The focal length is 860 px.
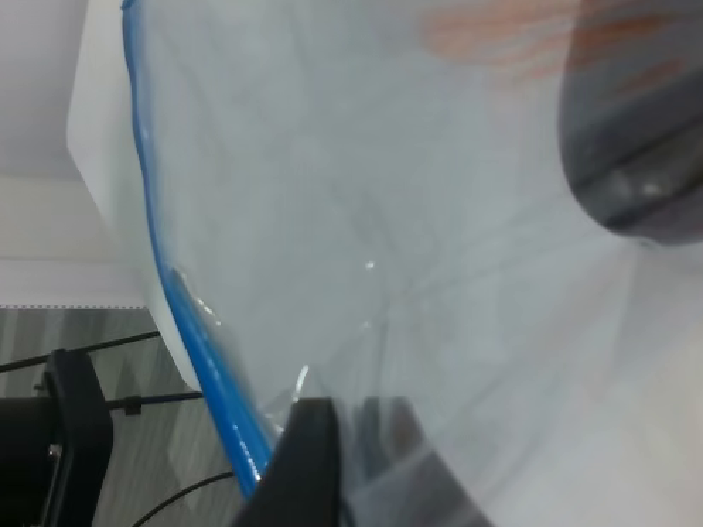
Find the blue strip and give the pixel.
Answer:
(174, 308)

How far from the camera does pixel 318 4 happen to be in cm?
46.1

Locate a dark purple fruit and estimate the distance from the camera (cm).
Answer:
[676, 139], 26.3 cm

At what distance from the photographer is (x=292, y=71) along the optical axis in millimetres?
474

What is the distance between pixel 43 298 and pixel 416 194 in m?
1.498

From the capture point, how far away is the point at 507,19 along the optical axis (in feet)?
1.117

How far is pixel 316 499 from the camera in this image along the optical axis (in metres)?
0.089

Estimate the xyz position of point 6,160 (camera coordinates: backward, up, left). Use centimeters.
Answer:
(-107.1, 12.9, 43.2)

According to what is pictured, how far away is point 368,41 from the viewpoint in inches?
16.30

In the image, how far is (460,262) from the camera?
341 millimetres

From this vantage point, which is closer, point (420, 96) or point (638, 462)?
point (638, 462)

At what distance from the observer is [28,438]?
61.3cm

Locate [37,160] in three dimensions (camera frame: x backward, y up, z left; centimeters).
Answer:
(-107.5, 13.0, 39.5)

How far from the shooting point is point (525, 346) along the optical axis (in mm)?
308

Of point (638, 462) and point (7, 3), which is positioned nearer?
point (638, 462)

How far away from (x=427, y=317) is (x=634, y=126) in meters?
0.116

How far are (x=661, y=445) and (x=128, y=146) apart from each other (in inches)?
21.42

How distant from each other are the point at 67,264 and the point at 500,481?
156.3cm

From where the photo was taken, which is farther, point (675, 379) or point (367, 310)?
point (367, 310)
